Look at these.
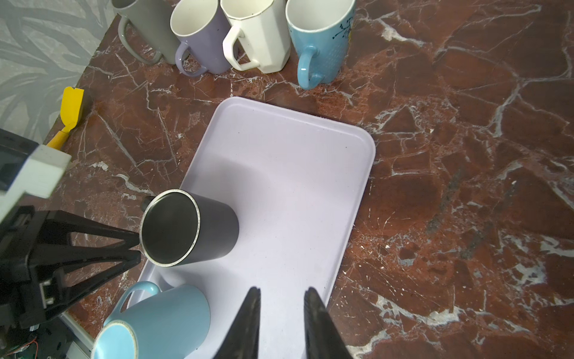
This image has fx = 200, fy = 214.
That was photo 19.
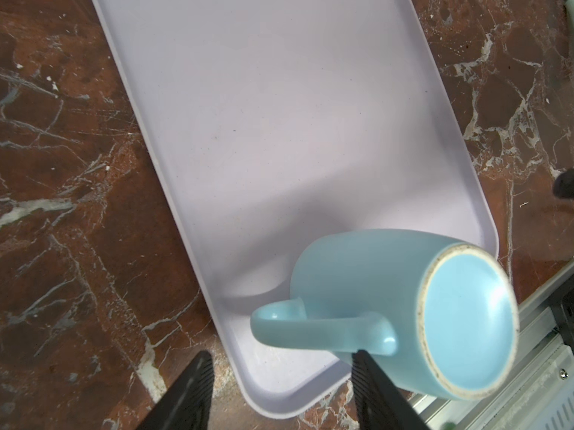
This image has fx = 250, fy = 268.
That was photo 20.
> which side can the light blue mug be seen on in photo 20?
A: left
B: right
B
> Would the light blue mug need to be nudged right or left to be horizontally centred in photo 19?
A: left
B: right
B
